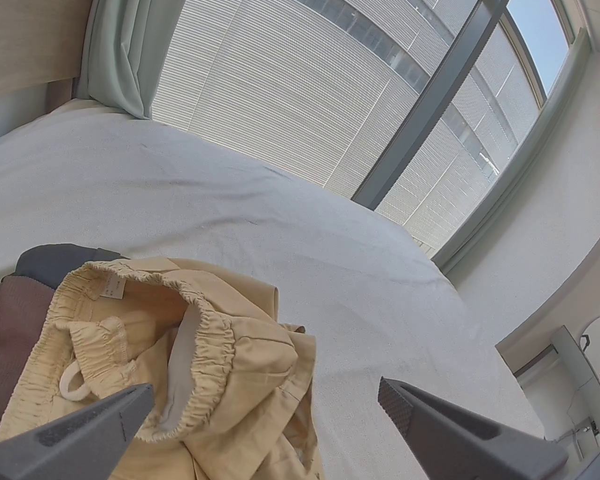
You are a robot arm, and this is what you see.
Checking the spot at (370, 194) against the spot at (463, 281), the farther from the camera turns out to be the spot at (463, 281).
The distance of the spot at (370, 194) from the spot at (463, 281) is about one thousand one hundred ninety-three millimetres.
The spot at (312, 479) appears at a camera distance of one hundred sixty-nine millimetres.
